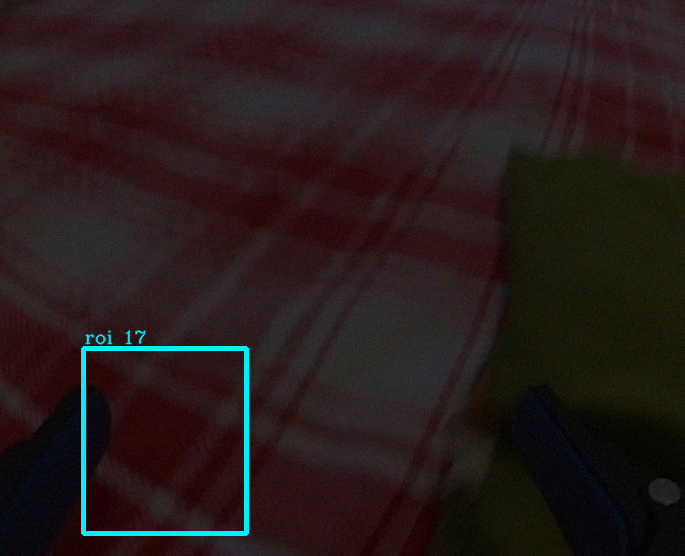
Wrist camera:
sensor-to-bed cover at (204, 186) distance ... 0.249 metres
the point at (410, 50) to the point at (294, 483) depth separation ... 0.242 metres
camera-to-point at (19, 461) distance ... 0.071 metres
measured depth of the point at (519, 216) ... 0.211 metres
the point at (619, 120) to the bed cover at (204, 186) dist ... 0.283 metres
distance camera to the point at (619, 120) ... 0.292 metres
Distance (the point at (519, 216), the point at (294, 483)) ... 0.150 metres
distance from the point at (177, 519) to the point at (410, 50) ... 0.385 metres
